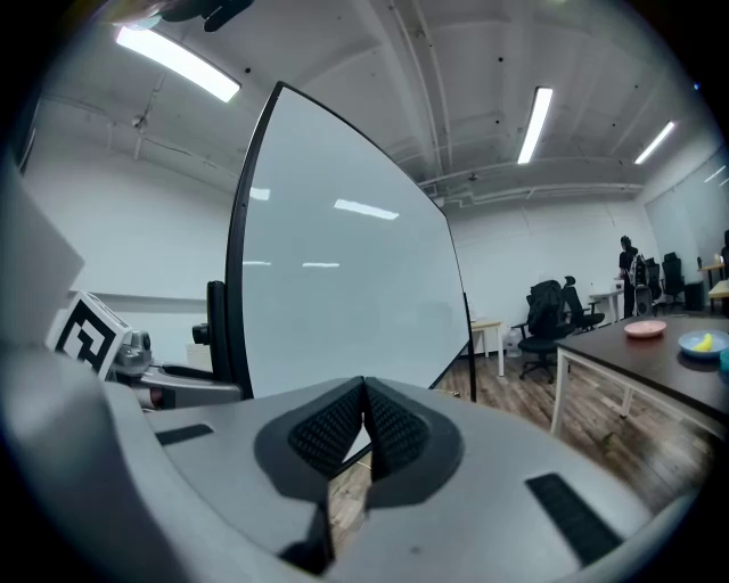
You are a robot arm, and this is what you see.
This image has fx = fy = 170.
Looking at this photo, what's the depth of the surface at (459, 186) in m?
2.64
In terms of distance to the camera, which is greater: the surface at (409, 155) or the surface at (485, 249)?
surface at (485, 249)
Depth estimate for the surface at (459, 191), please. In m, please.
2.65
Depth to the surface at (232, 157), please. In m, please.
1.66
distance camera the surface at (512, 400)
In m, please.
1.33
